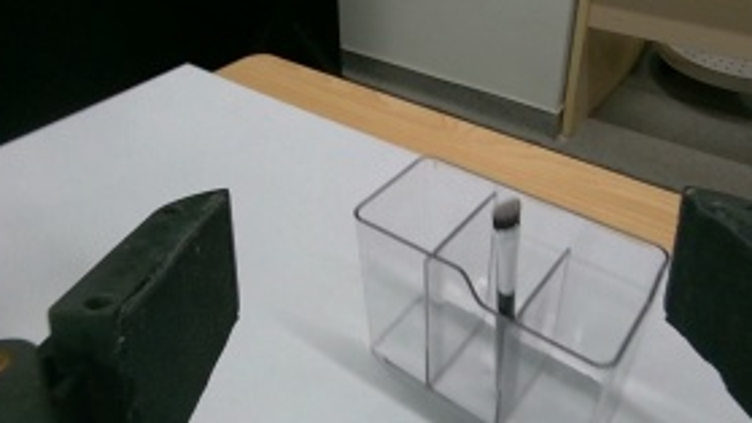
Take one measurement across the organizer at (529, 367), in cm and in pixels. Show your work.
Physical size: about 11.0 cm
Opposite edges: (450, 399), (530, 196)
Size in the image = sqrt((530 - 450)^2 + (399 - 196)^2) = 218 px
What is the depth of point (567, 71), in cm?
153.2
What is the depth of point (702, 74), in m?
1.745
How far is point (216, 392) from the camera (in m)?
0.312
